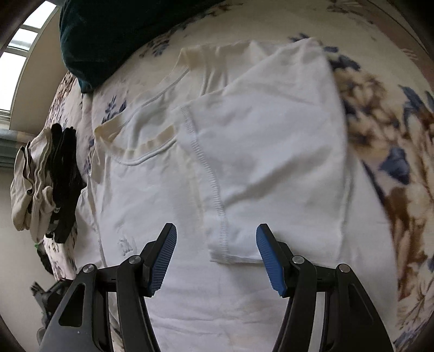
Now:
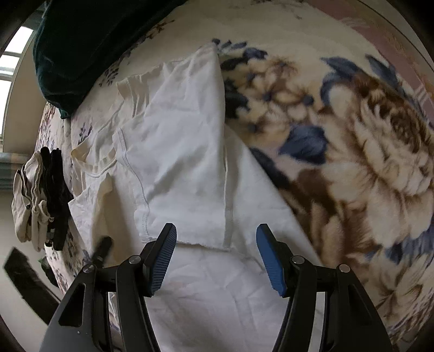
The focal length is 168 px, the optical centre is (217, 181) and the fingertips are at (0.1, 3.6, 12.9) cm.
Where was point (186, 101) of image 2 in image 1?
[298, 91]
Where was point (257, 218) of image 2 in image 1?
[364, 234]
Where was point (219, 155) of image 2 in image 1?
[342, 162]
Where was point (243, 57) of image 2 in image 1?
[340, 63]
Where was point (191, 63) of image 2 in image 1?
[302, 50]
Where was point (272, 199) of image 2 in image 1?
[379, 214]
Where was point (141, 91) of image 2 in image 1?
[216, 65]
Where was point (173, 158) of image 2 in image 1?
[280, 155]
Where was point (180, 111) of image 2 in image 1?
[289, 101]
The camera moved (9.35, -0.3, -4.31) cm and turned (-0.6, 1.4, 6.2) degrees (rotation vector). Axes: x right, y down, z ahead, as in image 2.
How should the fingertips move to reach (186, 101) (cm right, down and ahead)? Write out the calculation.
Same point in image 1: (298, 91)
Lens distortion: too large to triangulate
Estimated depth ≈ 16.3 cm
Right of the camera ≈ -3.3 cm
Down from the camera ≈ -8.5 cm
From the fingertips = (right, down, depth) - fingertips = (-3.3, -8.5, 16.3) - (0.1, 3.6, 12.9) = (-3.4, -12.1, 3.4) cm
Between the fingers? no
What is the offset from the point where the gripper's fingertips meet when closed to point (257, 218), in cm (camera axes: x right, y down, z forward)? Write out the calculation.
Same point in image 1: (364, 234)
Lens distortion: too large to triangulate
Estimated depth ≈ 14.4 cm
Right of the camera ≈ 3.6 cm
Down from the camera ≈ 3.4 cm
From the fingertips = (right, down, depth) - fingertips = (3.6, 3.4, 14.4) - (0.1, 3.6, 12.9) = (3.5, -0.2, 1.5) cm
Between the fingers? maybe
